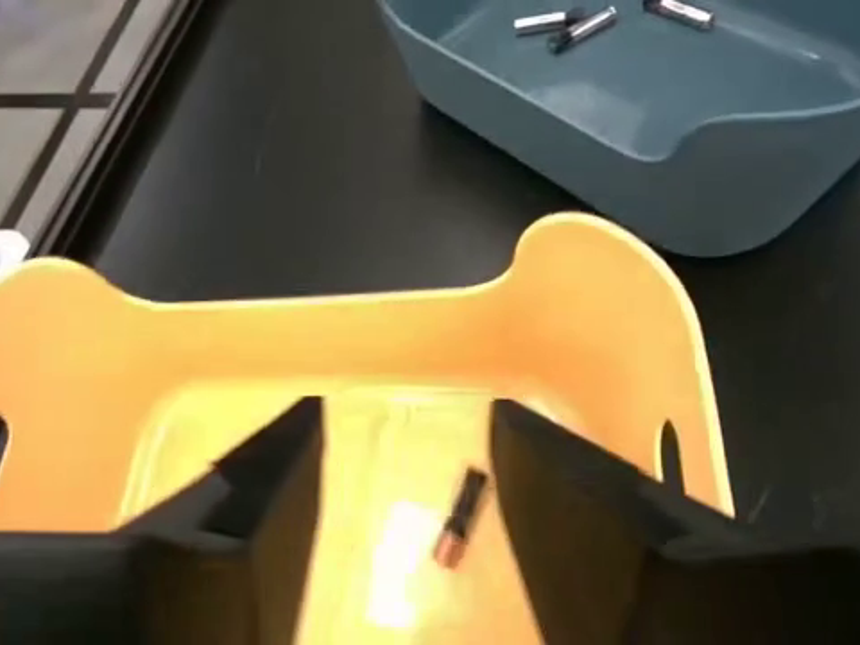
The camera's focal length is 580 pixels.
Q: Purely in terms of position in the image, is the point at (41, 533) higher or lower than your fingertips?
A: lower
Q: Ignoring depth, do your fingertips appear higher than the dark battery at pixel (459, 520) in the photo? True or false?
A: true
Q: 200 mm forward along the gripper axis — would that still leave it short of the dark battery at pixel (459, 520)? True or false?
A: false
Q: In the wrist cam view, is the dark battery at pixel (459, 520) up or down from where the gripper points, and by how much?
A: 111 mm down
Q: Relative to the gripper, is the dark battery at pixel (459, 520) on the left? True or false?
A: false
